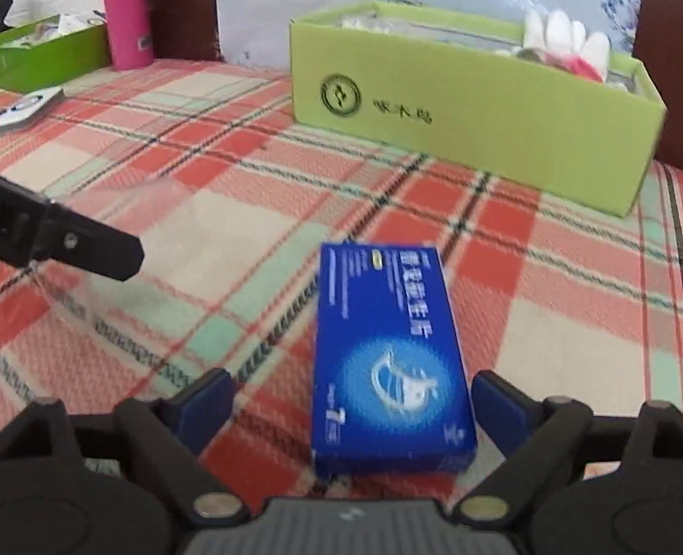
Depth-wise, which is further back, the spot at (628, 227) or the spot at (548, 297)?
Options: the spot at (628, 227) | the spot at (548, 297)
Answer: the spot at (628, 227)
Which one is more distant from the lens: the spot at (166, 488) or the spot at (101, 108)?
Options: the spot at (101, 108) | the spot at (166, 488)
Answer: the spot at (101, 108)
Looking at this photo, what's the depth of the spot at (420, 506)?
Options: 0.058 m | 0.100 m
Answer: 0.058 m
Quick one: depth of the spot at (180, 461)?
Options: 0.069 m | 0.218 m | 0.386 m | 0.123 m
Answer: 0.069 m
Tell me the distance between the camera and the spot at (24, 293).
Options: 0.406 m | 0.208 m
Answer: 0.208 m
